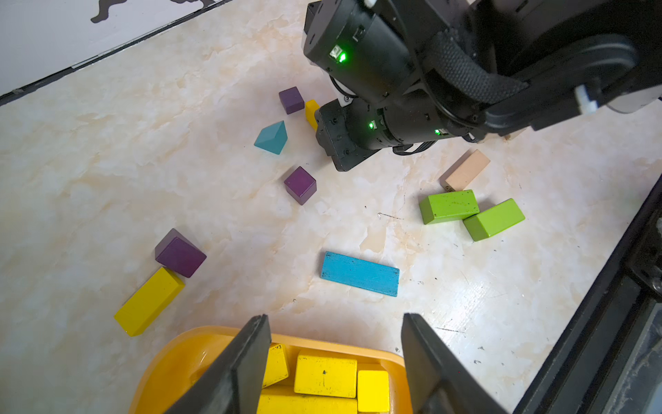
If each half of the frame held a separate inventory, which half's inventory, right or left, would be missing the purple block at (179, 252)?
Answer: Right
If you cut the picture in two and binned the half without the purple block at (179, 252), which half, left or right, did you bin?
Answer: Right
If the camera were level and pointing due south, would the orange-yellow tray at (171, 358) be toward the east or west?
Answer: East
